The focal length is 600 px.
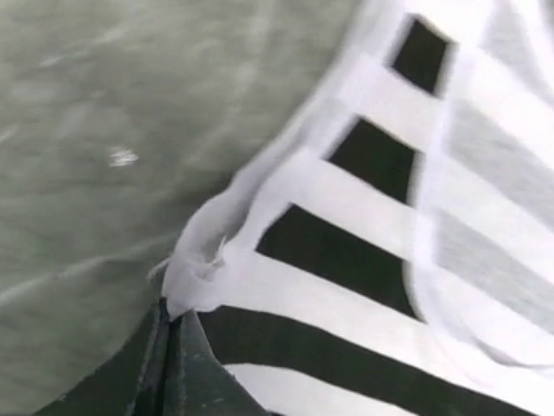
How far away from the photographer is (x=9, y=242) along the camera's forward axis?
17.7cm

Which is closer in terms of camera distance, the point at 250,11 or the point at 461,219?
the point at 250,11

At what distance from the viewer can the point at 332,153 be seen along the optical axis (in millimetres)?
217

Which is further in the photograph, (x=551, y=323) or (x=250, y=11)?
(x=551, y=323)

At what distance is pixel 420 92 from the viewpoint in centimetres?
22.7

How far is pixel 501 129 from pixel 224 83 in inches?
4.58

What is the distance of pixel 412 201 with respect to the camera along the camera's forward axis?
0.775ft

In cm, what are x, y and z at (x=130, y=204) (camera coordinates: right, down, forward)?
(-4.8, -0.1, 19.2)

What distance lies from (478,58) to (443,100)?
0.021 metres

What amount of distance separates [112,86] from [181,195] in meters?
0.042

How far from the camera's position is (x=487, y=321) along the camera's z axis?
0.886 ft

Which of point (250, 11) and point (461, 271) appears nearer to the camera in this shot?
point (250, 11)

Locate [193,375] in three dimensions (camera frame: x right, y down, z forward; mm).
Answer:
(-14, 27, 95)

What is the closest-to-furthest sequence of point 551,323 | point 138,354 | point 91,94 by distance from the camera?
point 138,354
point 91,94
point 551,323

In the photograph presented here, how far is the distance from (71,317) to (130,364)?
103mm

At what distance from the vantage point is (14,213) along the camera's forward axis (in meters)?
0.176

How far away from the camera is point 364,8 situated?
8.42 inches

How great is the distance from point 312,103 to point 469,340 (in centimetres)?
12.9

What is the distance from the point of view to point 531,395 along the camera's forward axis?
0.296m

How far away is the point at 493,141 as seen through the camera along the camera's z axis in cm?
24.8

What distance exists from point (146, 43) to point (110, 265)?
0.071m

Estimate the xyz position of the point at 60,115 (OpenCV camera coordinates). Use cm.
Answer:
(-6.5, -2.8, 17.6)

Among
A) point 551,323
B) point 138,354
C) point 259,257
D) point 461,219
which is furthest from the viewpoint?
point 551,323
